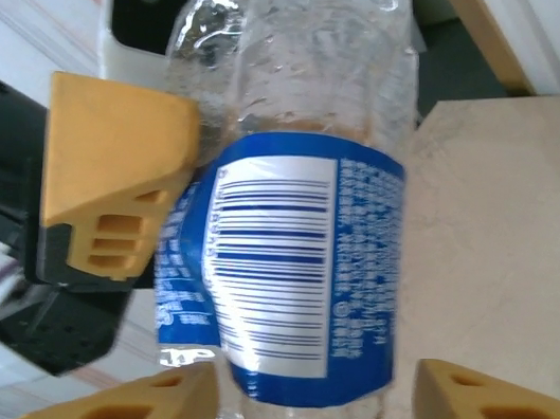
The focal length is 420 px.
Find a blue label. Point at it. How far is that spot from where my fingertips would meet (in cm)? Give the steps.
Where the fingertips would meet: pixel (318, 379), depth ≈ 9.4 cm
Blue label: pixel (290, 239), depth ≈ 6.9 cm
Forward = object depth − fingertip depth = 6.9 − 9.4 = -2.5 cm
Right of the fingertips ≈ -0.5 cm
Down from the fingertips ≈ -3.2 cm
Total distance = √(forward² + right² + down²) = √((-2.5)² + (-0.5)² + (-3.2)²) = 4.1 cm
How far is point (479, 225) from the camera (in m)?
0.565
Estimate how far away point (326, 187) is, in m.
0.070
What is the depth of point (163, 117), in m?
0.087
